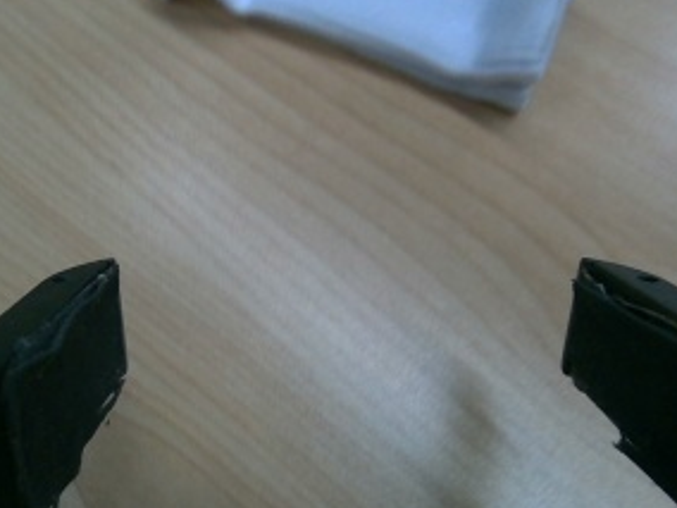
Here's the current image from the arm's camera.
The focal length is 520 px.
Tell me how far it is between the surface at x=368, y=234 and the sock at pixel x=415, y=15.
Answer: They're about 8.1 cm apart.
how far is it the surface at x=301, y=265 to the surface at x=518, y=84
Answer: 8.5 cm
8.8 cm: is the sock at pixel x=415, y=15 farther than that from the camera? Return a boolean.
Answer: True
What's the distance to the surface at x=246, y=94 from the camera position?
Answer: That's 17.2 cm.
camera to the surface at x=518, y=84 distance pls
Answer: Close to 15.9 cm.
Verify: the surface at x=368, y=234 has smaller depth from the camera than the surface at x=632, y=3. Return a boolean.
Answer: True
